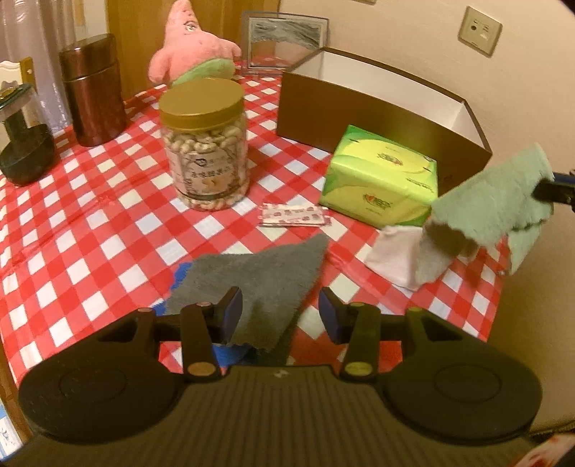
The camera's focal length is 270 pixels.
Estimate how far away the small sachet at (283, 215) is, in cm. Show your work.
True span ≈ 8.5 cm
Endpoints: (260, 214), (328, 217)
Span in pixels = sqrt((328 - 260)^2 + (217 - 214)^2) = 68 px
Depth = focal length * true span / span in pixels = 270 * 8.5 / 68 = 33.8 cm
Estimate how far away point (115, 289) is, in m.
0.243
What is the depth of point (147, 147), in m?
0.390
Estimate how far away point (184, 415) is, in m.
0.042
